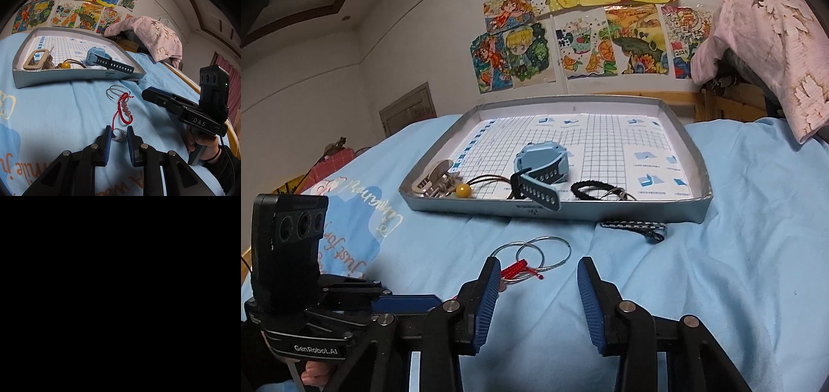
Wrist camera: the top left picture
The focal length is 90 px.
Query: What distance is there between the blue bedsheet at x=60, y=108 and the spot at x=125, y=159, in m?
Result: about 0.099m
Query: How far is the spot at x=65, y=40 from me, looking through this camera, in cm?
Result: about 20.6cm
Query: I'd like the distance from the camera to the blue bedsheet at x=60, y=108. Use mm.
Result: about 100mm
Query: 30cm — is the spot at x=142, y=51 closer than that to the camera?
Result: no
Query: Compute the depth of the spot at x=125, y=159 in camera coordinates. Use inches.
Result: about 3.5in
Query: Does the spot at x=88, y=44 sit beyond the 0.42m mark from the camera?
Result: no
